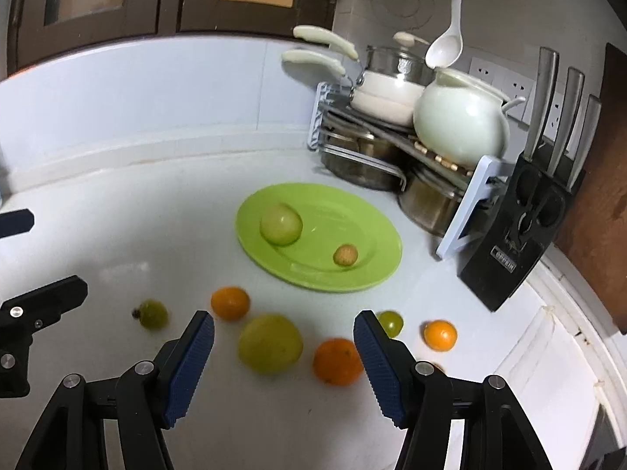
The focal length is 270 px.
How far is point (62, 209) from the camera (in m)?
0.333
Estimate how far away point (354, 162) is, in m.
0.469
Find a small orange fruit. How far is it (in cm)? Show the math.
Pixel: (230, 303)
Endpoints: (210, 303), (250, 303)
Size in pixels = 250 − 210 = 40 px
Physical size ≈ 3.6 cm
Distance = focal length × physical size / size in pixels = 270 × 3.6 / 40 = 24.3 cm
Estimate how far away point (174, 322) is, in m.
0.231
